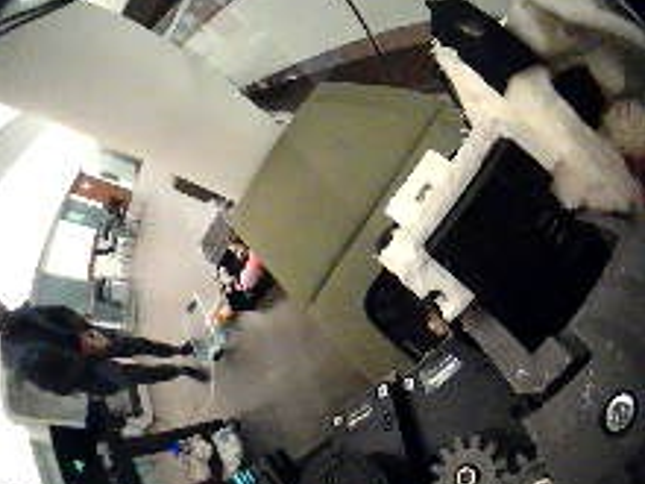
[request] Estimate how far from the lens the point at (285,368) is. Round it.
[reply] Roughly 116 centimeters
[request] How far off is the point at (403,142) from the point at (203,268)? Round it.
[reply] Roughly 213 centimeters
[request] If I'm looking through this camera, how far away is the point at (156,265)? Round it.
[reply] Roughly 301 centimeters
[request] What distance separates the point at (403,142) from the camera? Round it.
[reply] Roughly 59 centimeters
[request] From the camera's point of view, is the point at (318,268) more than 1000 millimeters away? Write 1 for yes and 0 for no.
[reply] 0
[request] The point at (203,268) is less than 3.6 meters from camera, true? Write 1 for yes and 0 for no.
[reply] 1
